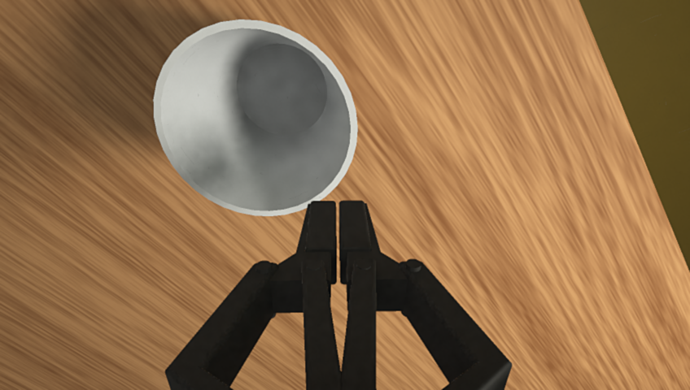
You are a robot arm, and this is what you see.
Operator: What distance is the cup @ x=255, y=118 from the camera at?
[a] 23 centimetres
[b] 11 centimetres
Robot: a
Operator: The spot at pixel x=309, y=109 or the spot at pixel x=599, y=312, farther from camera?
[a] the spot at pixel x=309, y=109
[b] the spot at pixel x=599, y=312
Robot: b
Operator: Find the distance between the spot at pixel x=76, y=366 and the camera.
[a] 35 centimetres
[b] 57 centimetres
Robot: a
Operator: Can you tell how much farther the camera is from the spot at pixel x=398, y=226 than from the spot at pixel x=446, y=56?
[a] 11 centimetres
[b] 4 centimetres
[c] 6 centimetres
[d] 8 centimetres
Robot: c
Operator: In the actual world, the cup @ x=255, y=118 is how far from the spot at pixel x=446, y=56?
[a] 12 centimetres
[b] 4 centimetres
[c] 23 centimetres
[d] 7 centimetres
Robot: a
Operator: Work out how far the spot at pixel x=5, y=331 is from the spot at pixel x=599, y=312.
[a] 14 centimetres
[b] 7 centimetres
[c] 53 centimetres
[d] 27 centimetres
Robot: c
Operator: How far is the spot at pixel x=5, y=331 from where the picture was taken?
[a] 22 centimetres
[b] 33 centimetres
Robot: b
Operator: From the camera, how far is the spot at pixel x=153, y=191?
[a] 11 centimetres
[b] 26 centimetres
[c] 40 centimetres
[d] 17 centimetres
Robot: b
